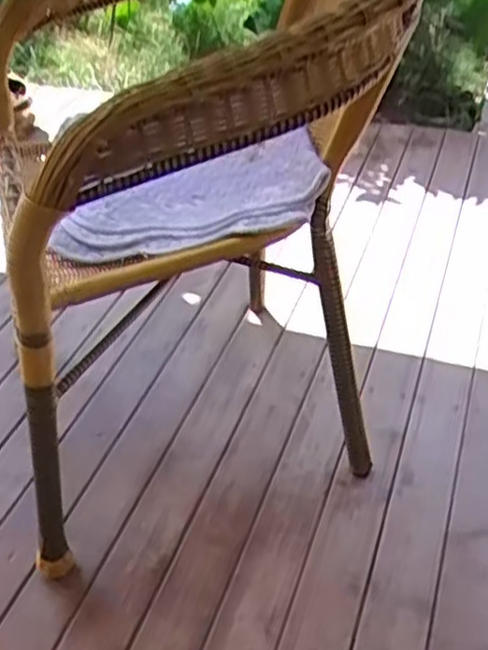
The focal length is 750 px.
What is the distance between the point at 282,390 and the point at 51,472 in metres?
0.484

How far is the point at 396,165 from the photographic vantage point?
1.936 metres

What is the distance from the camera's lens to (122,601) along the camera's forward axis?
921 millimetres

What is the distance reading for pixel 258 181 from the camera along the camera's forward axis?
3.186 feet

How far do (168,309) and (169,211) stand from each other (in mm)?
465

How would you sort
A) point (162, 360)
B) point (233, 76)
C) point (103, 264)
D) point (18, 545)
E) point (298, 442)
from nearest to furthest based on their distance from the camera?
point (233, 76), point (103, 264), point (18, 545), point (298, 442), point (162, 360)

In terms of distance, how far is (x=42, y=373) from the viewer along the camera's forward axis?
0.769m

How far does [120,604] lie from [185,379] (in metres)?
0.413

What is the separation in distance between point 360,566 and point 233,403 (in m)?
0.351

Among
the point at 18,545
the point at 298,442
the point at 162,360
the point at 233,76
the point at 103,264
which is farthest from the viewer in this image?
the point at 162,360

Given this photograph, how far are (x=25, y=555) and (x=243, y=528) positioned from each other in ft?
0.949

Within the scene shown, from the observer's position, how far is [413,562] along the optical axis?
96.4 cm

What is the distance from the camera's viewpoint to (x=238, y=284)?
1.388 meters

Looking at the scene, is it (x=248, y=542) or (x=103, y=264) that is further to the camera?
(x=248, y=542)

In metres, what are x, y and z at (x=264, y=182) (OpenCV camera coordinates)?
(0.025, -0.182, 0.962)

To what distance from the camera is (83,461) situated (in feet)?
3.507

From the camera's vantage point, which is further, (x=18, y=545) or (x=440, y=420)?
(x=440, y=420)

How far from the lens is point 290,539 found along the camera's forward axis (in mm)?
985

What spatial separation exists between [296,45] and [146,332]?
760mm

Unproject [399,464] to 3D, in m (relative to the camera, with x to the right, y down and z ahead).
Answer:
(0.224, 0.201, 1.091)

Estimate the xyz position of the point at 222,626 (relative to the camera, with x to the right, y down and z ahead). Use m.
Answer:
(-0.027, 0.361, 0.897)

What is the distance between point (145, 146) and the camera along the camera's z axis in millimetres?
677

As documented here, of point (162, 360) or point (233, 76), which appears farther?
point (162, 360)
